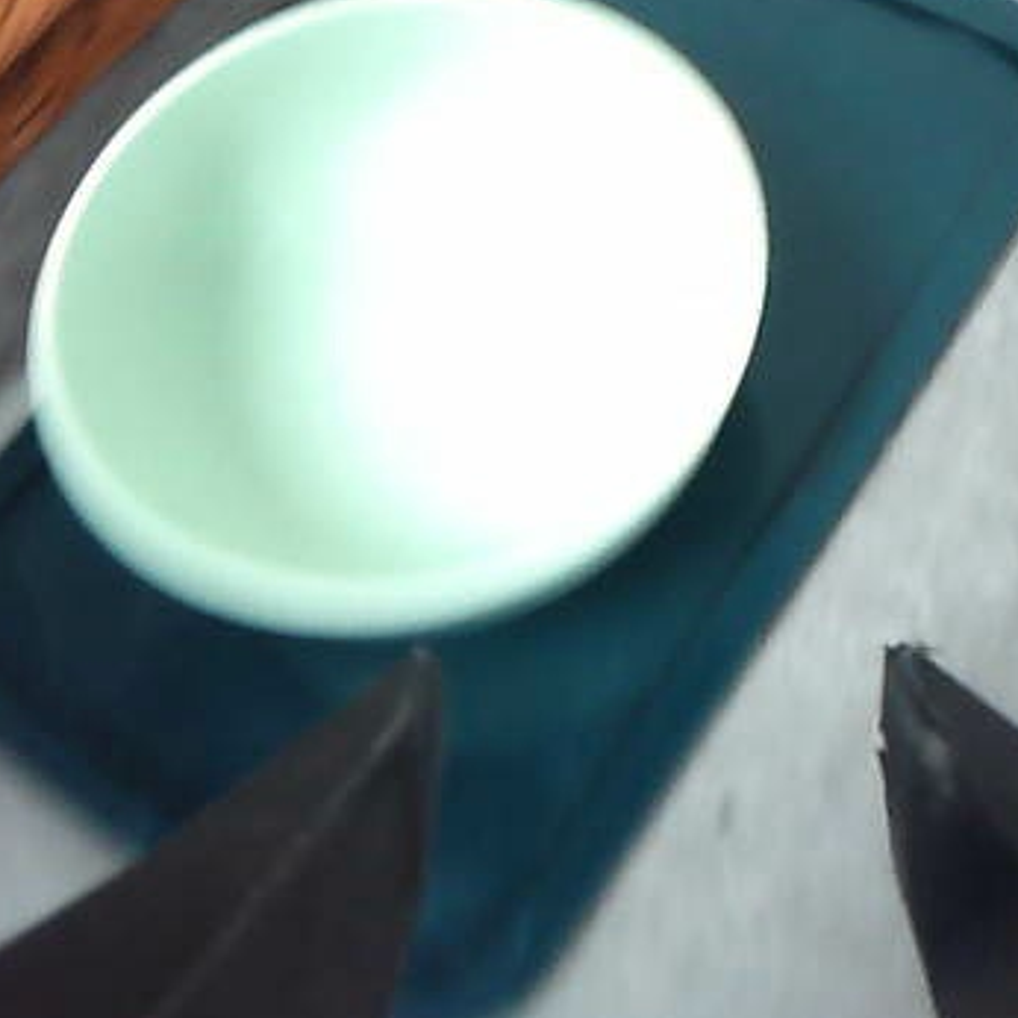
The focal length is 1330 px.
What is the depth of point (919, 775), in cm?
10.6
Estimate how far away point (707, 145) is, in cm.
24.3
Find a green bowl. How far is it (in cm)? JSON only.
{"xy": [398, 298], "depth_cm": 29.2}
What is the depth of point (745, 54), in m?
0.33
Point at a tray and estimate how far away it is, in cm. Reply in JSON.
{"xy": [907, 101], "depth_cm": 31.9}
